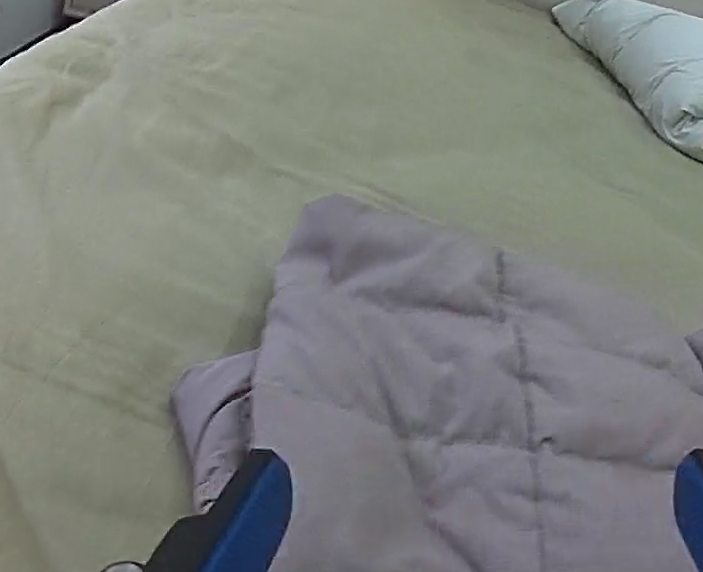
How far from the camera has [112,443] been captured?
0.25 m

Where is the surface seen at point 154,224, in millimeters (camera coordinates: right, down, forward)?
(-130, -39, 382)

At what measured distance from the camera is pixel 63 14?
1686mm

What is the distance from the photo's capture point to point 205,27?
2.374ft

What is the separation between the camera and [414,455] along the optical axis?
0.723ft

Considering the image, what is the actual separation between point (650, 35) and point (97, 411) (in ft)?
4.55

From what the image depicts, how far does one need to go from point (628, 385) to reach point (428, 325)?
0.332 ft

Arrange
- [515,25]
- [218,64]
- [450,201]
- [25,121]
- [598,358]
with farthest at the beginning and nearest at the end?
[515,25] → [218,64] → [450,201] → [25,121] → [598,358]

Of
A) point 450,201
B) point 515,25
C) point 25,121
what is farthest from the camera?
point 515,25

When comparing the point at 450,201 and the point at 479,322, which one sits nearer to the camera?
the point at 479,322

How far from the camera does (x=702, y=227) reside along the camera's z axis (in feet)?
2.58

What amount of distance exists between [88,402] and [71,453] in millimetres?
26

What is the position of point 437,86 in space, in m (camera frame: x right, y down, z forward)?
(0.114, -0.281, 0.821)

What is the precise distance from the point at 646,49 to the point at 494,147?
75.2cm

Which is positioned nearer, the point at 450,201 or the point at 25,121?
the point at 25,121

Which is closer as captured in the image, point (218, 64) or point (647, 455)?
point (647, 455)

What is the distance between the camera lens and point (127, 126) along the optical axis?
47.2 centimetres

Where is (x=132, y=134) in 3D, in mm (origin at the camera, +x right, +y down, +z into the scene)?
(-183, -121, 465)

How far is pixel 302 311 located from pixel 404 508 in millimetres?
103

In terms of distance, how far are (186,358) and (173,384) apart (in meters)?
0.02

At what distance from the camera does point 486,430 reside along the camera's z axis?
0.23 meters

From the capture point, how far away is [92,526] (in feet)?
0.73

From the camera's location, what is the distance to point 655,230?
649 millimetres
